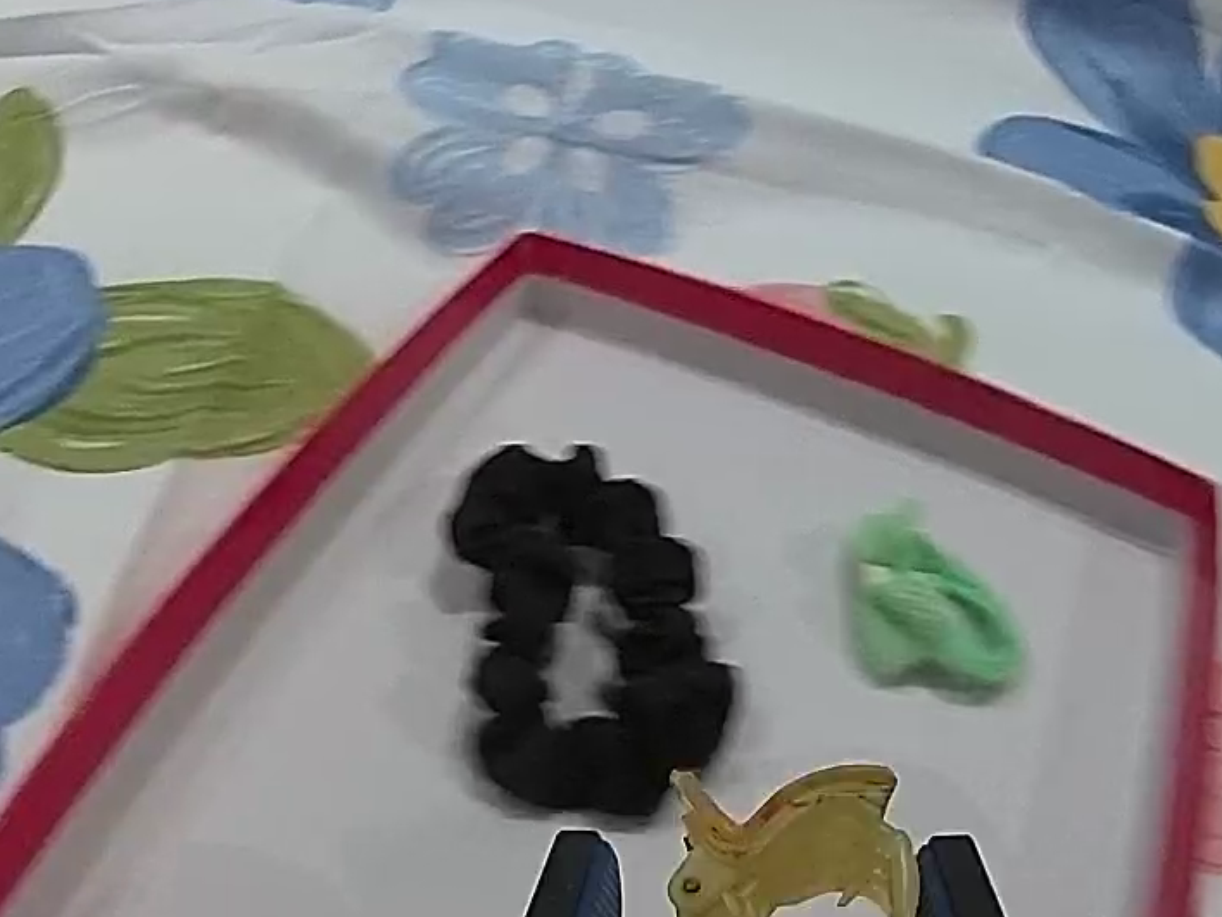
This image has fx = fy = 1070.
The yellowish clip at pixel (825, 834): which way does the black scrunchie have to move to get there, right or left?
A: right
B: left

A

The yellowish clip is the target. Does the black scrunchie need to go farther from the camera or closer to it to reach it? Choose one.
A: closer
B: farther

A

With the gripper fingers opening to 90 mm, is the black scrunchie too wide to fit between them?
A: Yes
B: No

B

Please state whether the yellowish clip is down or up from the black scrunchie in the image frame.
A: down
B: up

A

